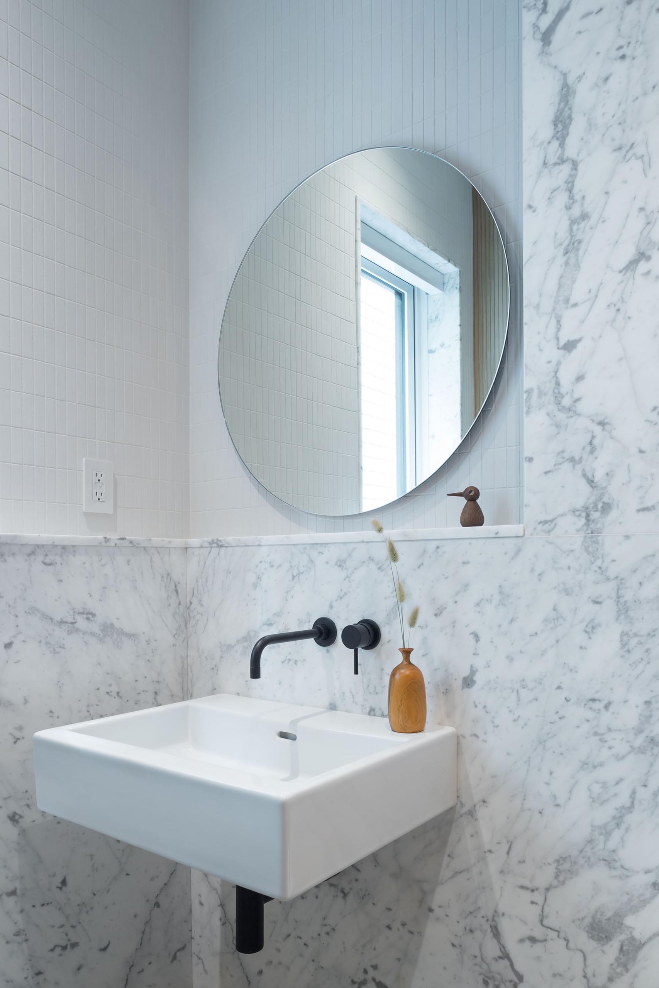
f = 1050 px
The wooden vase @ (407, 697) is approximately 0.07 meters in width.
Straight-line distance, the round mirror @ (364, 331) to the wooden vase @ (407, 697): 0.76 meters.
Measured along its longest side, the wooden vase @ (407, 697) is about 0.15 meters.
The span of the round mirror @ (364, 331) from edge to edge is 0.78 meters.
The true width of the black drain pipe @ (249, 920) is 0.04 meters.
